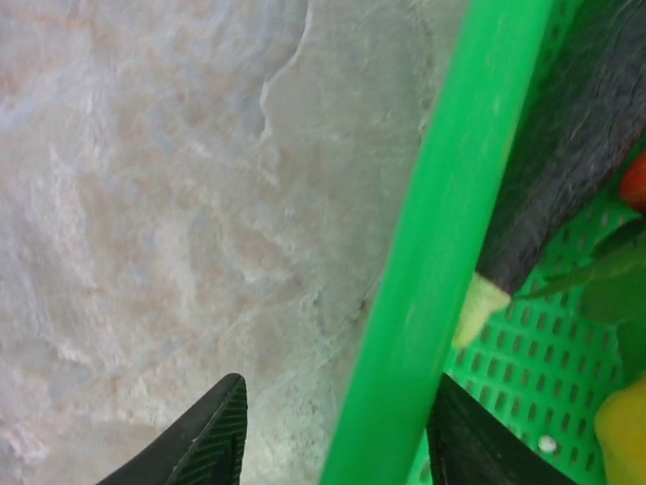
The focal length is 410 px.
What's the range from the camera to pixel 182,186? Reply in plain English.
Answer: Pixel 182,186 has a depth from the camera of 6.9 in.
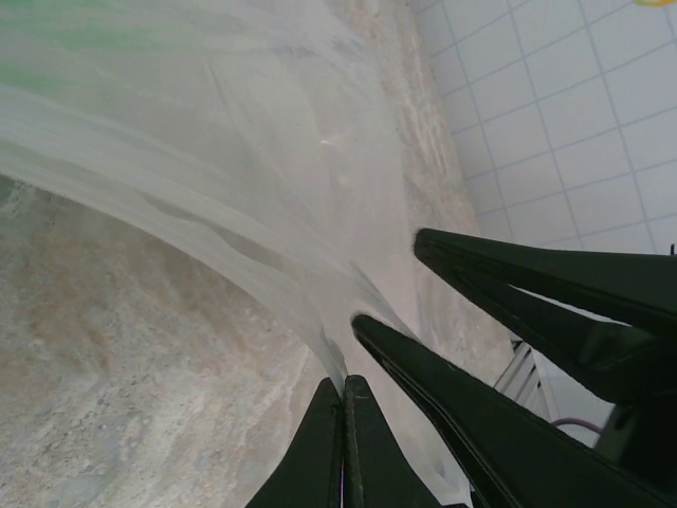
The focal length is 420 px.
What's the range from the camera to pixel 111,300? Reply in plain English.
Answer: Pixel 111,300 has a depth from the camera of 8.2 in.
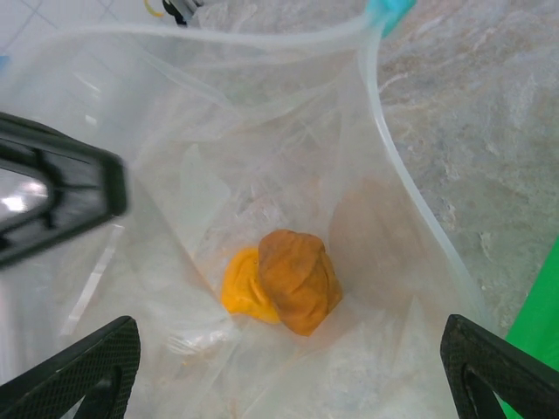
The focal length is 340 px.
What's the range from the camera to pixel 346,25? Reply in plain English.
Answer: Pixel 346,25 has a depth from the camera of 18.3 in.
